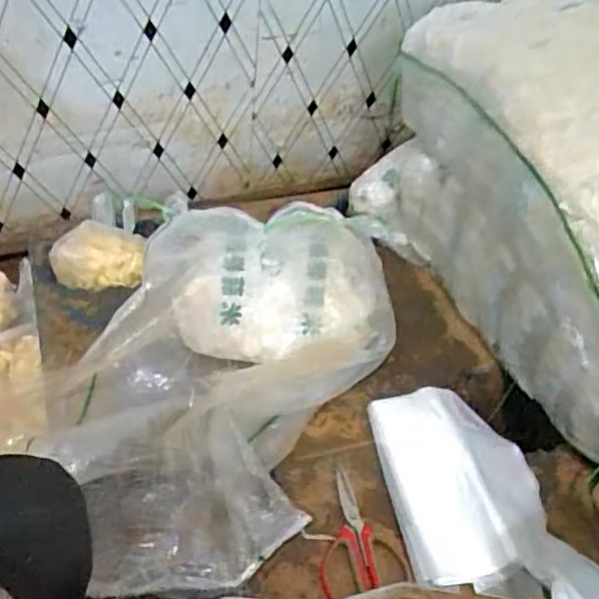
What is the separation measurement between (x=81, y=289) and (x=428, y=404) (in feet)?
1.715

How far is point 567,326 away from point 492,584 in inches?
11.56

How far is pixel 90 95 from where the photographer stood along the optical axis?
99.7 centimetres

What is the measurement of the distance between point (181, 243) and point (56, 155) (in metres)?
0.351

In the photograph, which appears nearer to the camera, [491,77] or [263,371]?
[263,371]

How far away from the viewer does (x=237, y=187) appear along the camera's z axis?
48.08 inches

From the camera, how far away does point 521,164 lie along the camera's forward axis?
0.722m

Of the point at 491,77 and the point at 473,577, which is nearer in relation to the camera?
the point at 473,577

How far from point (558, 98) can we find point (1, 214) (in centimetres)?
85.1

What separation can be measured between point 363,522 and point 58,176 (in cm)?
75.1

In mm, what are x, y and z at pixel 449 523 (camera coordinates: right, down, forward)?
(165, 253, 683)

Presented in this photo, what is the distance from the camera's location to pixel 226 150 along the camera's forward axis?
1.165 metres

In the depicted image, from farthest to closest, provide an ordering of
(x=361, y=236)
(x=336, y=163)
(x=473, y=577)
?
1. (x=336, y=163)
2. (x=361, y=236)
3. (x=473, y=577)

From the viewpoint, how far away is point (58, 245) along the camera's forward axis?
927mm

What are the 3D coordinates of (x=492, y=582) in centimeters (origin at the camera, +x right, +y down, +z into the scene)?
(20.4, 30.5, 65.0)

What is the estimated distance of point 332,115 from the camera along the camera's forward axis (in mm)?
1225

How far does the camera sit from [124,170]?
110.2 centimetres

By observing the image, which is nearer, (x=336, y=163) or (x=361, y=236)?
(x=361, y=236)

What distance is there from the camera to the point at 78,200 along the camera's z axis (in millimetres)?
1083

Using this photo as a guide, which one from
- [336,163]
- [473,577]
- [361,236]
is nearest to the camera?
[473,577]

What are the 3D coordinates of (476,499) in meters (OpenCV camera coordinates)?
(0.197, 0.230, 0.698)

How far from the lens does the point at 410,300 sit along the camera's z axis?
1.008m

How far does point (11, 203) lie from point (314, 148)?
57.0cm
